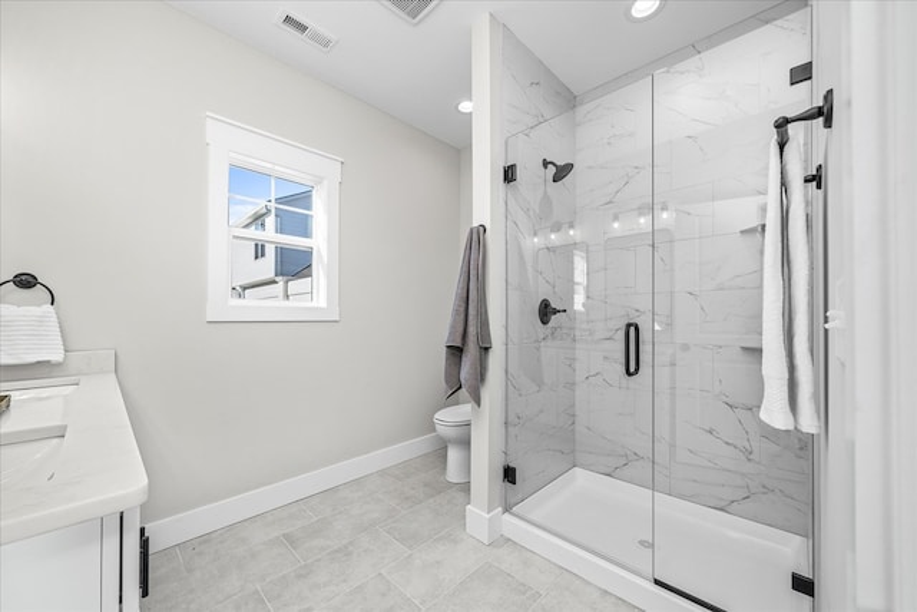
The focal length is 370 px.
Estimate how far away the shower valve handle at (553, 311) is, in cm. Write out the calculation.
Opposite edges: (538, 312), (566, 312)
Actual size ≈ 16.9 cm
Size in the image = 566 − 538 = 28 px
Depth = focal length × actual size / size in the image = 370 × 16.9 / 28 = 223.3 cm
